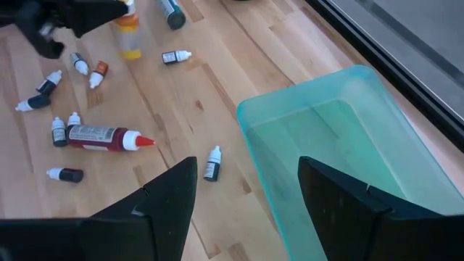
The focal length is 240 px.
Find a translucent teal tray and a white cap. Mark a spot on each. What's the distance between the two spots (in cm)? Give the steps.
Translucent teal tray: at (330, 119), depth ≈ 35.0 cm
White cap: at (131, 134), depth ≈ 32.8 cm
Offset in the image plane ≈ 28.8 cm
Depth offset = 35.0 - 32.8 = 2.2 cm
Total distance = √(offset in the image plane² + depth offset²) = √(28.8² + 2.2²) = 28.9 cm
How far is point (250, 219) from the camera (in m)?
0.30
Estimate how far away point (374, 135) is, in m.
0.34
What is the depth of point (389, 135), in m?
0.34
